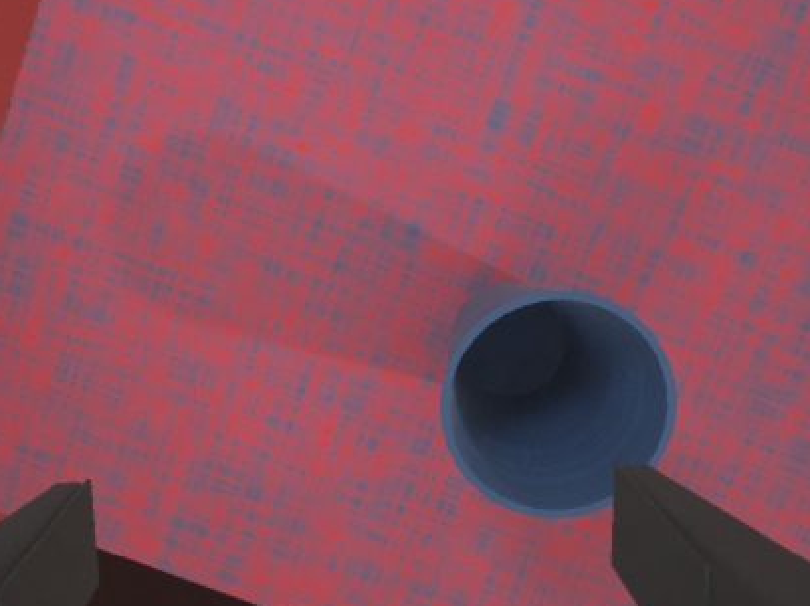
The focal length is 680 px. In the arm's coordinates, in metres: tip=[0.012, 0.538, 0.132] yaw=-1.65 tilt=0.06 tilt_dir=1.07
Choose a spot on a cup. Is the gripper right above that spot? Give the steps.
Cup: at (553, 397)
Where the gripper would land: (374, 295)
Error right in the picture ≈ 0.076 m
Error up in the picture ≈ -0.043 m
Picture right, in the arm's axes = (cos(yaw), sin(yaw)) = (cos(-1.65), sin(-1.65)) = (-0.079, -0.997)
Picture up, in the arm's axes = (-sin(yaw), cos(yaw)) = (0.997, -0.079)
Move = error right × picture right + error up × picture up = 0.076 × (-0.079, -0.997) + (-0.043) × (0.997, -0.079) = (-0.049, -0.072) m
Target = tip + move = (0.012, 0.538) + (-0.049, -0.072) = (-0.037, 0.466) m
Distance to move = √((-0.049)² + (-0.072)²) = 0.087 m
Lined up (within 0.02 m)? 0.087 ≥ 0.02, so no
